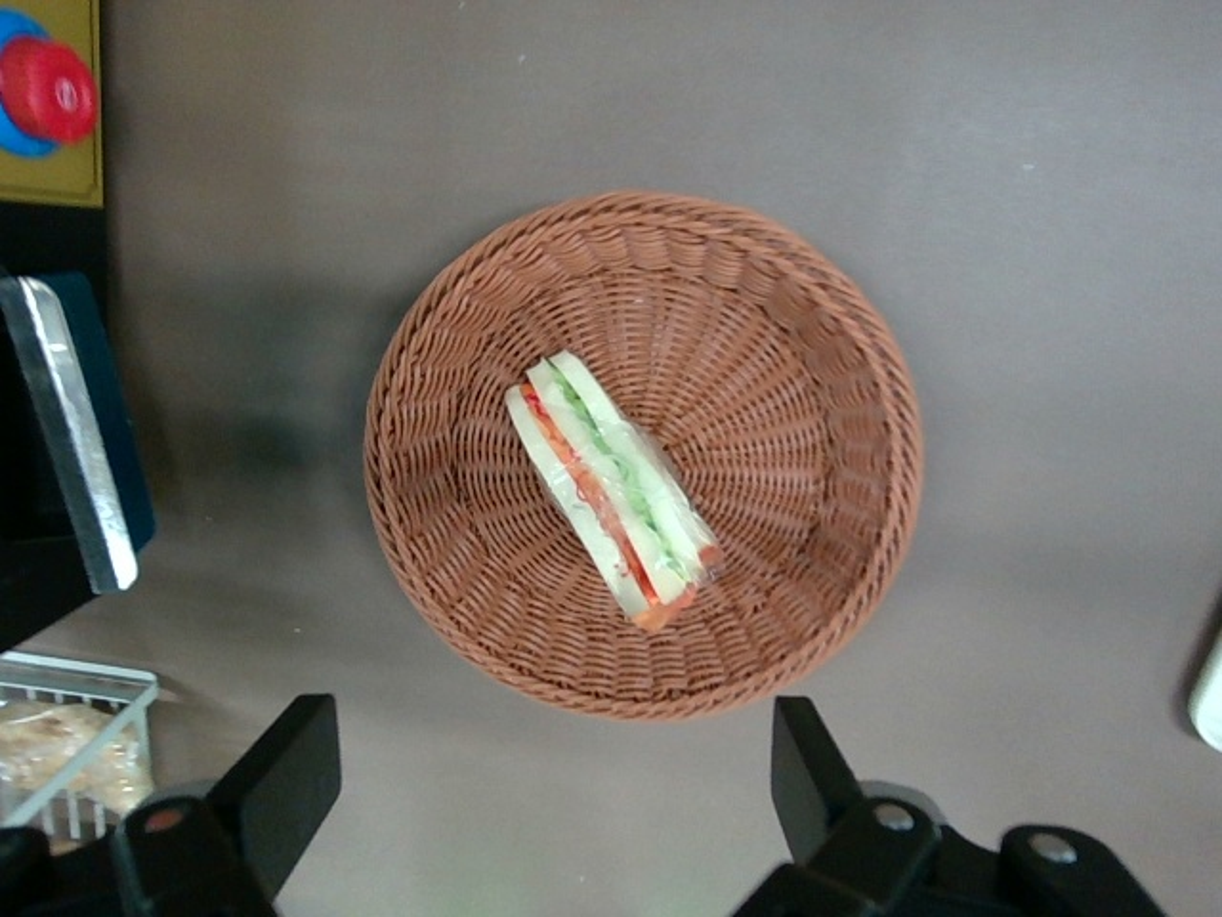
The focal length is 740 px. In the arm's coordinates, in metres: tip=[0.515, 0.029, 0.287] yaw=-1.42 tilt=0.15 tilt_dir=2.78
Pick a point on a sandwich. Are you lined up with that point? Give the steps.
Sandwich: pixel (613, 488)
Going straight down, the gripper lands at: (619, 450)
Error right in the image ≈ -0.002 m
Error up in the image ≈ -0.014 m
Image right, in the arm's axes = (cos(yaw), sin(yaw)) = (cos(-1.42), sin(-1.42)) = (0.150, -0.989)
Image up, in the arm's axes = (-sin(yaw), cos(yaw)) = (0.989, 0.150)
Move = error right × image right + error up × image up = -0.002 × (0.150, -0.989) + (-0.014) × (0.989, 0.150) = (-0.014, 0.000) m
Target = tip + move = (0.515, 0.029) + (-0.014, 0.000) = (0.501, 0.029) m
Distance to move = √((-0.014)² + 0.000²) = 0.014 m
Lined up (within 0.02 m)? 0.014 < 0.02, so yes
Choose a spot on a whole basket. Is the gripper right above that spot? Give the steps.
Whole basket: pixel (839, 404)
Going straight down, the gripper lands at: (619, 450)
Error right in the image ≈ 0.116 m
Error up in the image ≈ 0.013 m
Image right, in the arm's axes = (cos(yaw), sin(yaw)) = (cos(-1.42), sin(-1.42)) = (0.150, -0.989)
Image up, in the arm's axes = (-sin(yaw), cos(yaw)) = (0.989, 0.150)
Move = error right × image right + error up × image up = 0.116 × (0.150, -0.989) + 0.013 × (0.989, 0.150) = (0.030, -0.113) m
Target = tip + move = (0.515, 0.029) + (0.030, -0.113) = (0.545, -0.084) m
Distance to move = √(0.030² + (-0.113)²) = 0.117 m
Lined up (within 0.02 m)? 0.117 ≥ 0.02, so no
